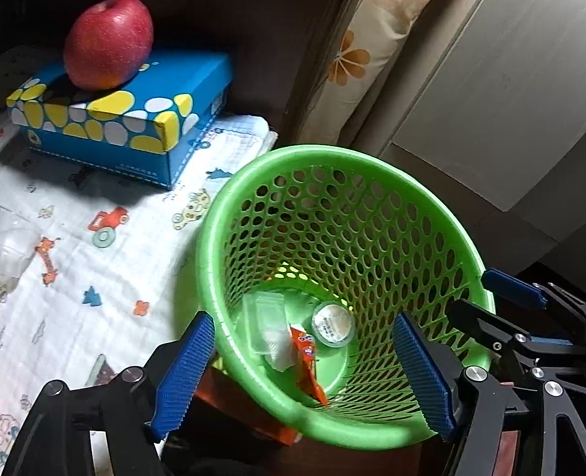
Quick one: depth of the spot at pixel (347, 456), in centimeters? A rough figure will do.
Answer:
I'd say 67cm.
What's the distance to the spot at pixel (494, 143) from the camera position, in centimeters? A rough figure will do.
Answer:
Estimated at 50cm.
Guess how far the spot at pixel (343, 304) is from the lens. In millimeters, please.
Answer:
451mm from the camera.
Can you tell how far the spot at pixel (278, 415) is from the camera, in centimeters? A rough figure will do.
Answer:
Around 14cm.
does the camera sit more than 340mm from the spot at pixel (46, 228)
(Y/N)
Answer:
N
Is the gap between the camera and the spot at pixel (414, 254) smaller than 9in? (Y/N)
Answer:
N
